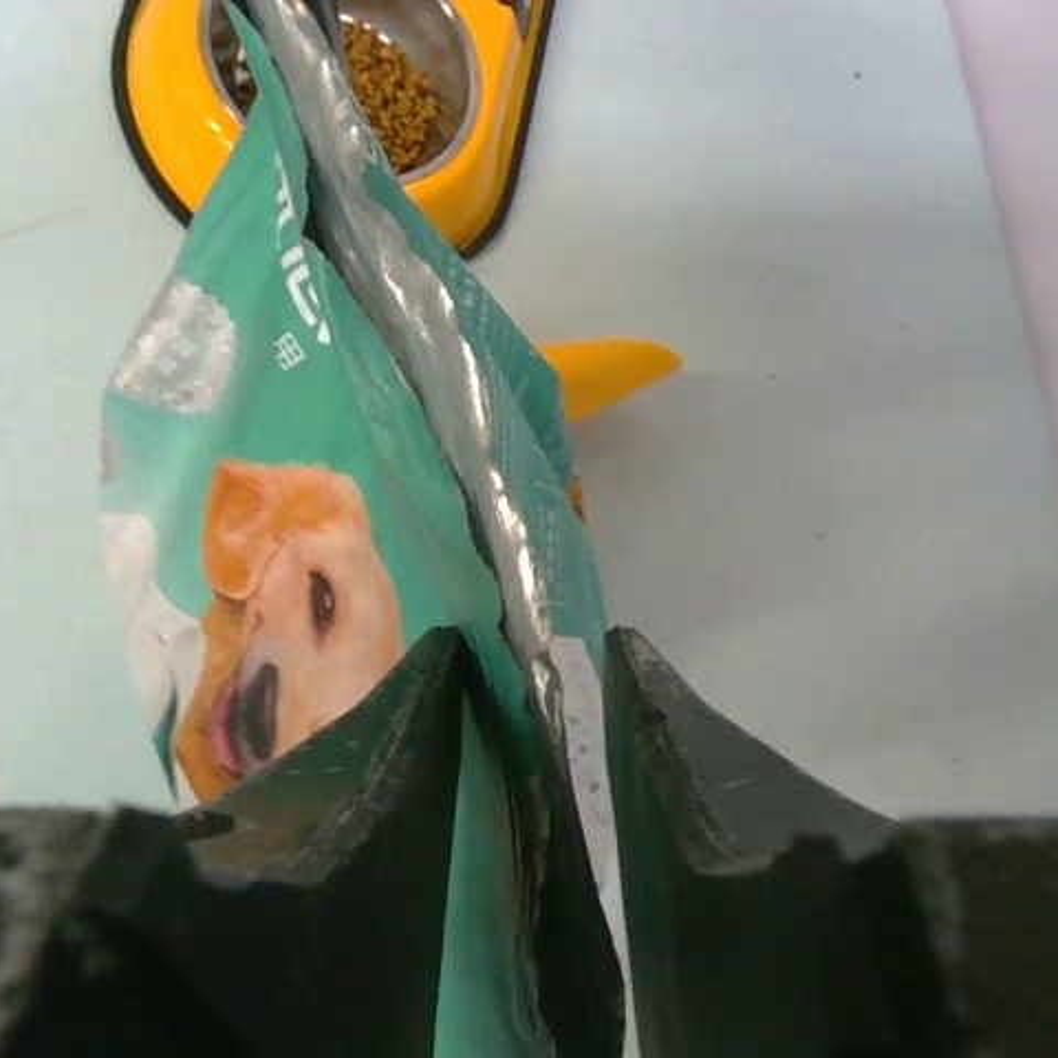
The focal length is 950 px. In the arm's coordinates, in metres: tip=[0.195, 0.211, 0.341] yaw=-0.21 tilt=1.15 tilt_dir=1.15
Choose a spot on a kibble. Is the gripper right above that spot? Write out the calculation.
Kibble: at (395, 93)
Going straight down, the gripper lands at: (241, 705)
Offset right in the image ≈ 0.053 m
Offset up in the image ≈ 0.319 m
Image right, in the arm's axes = (cos(yaw), sin(yaw)) = (cos(-0.21), sin(-0.21)) = (0.978, -0.208)
Image up, in the arm's axes = (-sin(yaw), cos(yaw)) = (0.208, 0.978)
Move = offset right × image right + offset up × image up = 0.053 × (0.978, -0.208) + 0.319 × (0.208, 0.978) = (0.118, 0.301) m
Goal = tip + move = (0.195, 0.211) + (0.118, 0.301) = (0.313, 0.512) m
Length of the move = √(0.118² + 0.301²) = 0.323 m
Lined up (within 0.02 m)? 0.323 ≥ 0.02, so no
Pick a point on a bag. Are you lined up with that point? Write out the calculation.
Bag: at (415, 397)
Going straight down, the gripper lands at: (241, 705)
Offset right in the image ≈ -0.020 m (measured parallel to the ground, though from here the point appears right of the landing spot)
Offset up in the image ≈ 0.039 m
Image right, in the arm's axes = (cos(yaw), sin(yaw)) = (cos(-0.21), sin(-0.21)) = (0.978, -0.208)
Image up, in the arm's axes = (-sin(yaw), cos(yaw)) = (0.208, 0.978)
Move = offset right × image right + offset up × image up = -0.020 × (0.978, -0.208) + 0.039 × (0.208, 0.978) = (-0.011, 0.042) m
Goal = tip + move = (0.195, 0.211) + (-0.011, 0.042) = (0.184, 0.253) m
Length of the move = √((-0.011)² + 0.042²) = 0.043 m
Lined up (within 0.02 m)? 0.043 ≥ 0.02, so no
